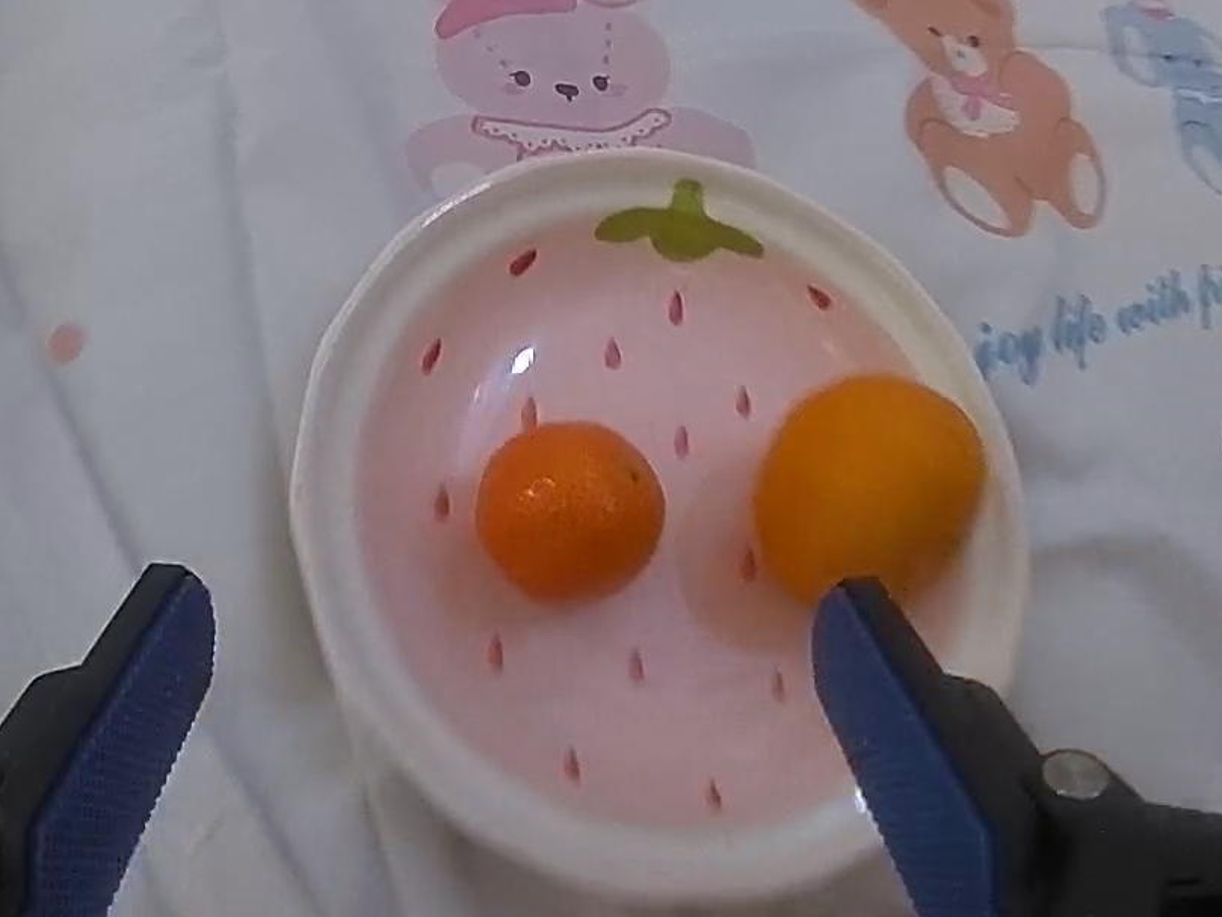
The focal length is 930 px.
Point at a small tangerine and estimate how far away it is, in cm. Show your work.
Position in the image: (570, 508)
Edges: (570, 423), (570, 603)
Apparent size = 603 − 423 = 180 px
Actual size ≈ 4.2 cm
Distance = focal length × actual size ÷ apparent size = 930 × 4.2 ÷ 180 = 21.7 cm
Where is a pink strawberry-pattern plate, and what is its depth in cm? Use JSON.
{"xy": [627, 822], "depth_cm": 19.1}
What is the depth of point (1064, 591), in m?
0.243
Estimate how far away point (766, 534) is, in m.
0.223
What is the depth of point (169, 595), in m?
0.102
